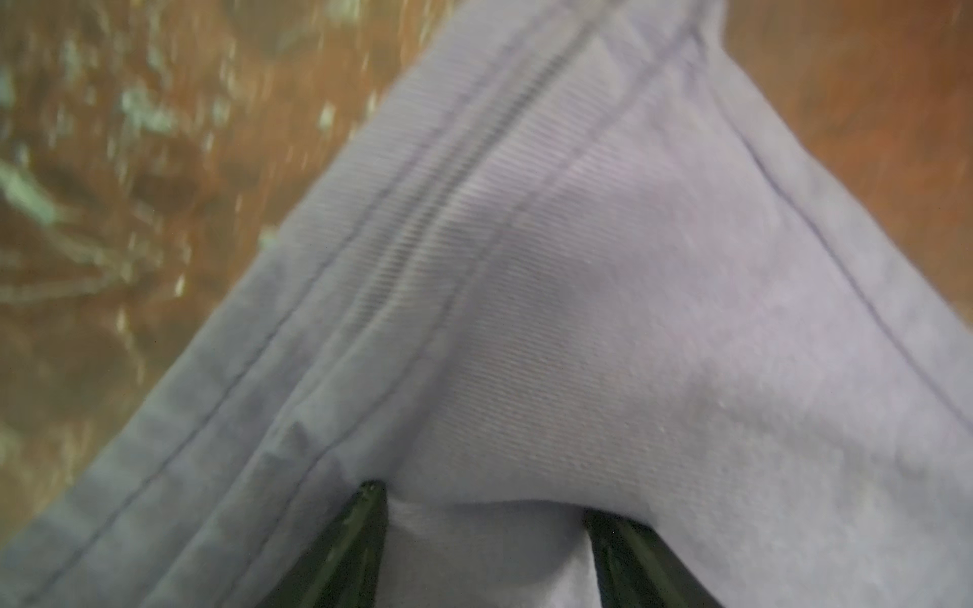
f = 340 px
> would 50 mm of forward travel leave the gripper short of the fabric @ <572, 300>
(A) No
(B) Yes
A
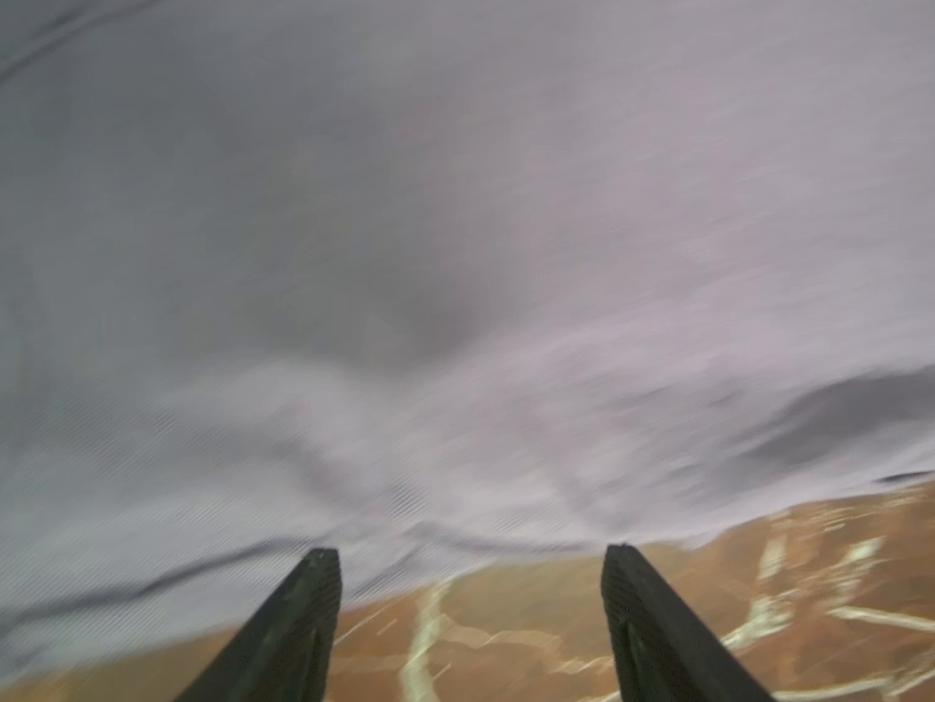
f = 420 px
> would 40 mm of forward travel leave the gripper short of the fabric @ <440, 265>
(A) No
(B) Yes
B
